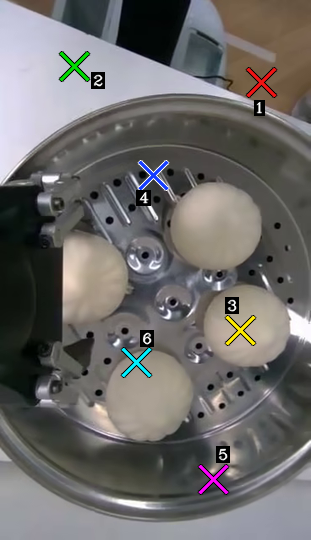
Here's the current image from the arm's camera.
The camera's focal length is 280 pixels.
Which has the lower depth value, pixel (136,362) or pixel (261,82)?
Pixel (136,362)
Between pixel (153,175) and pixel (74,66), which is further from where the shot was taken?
Pixel (74,66)
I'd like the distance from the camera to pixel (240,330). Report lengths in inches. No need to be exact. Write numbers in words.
Nine inches
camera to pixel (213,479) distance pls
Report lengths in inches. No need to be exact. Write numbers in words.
Eight inches
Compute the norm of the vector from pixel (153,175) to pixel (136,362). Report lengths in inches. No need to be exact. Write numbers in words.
Seven inches
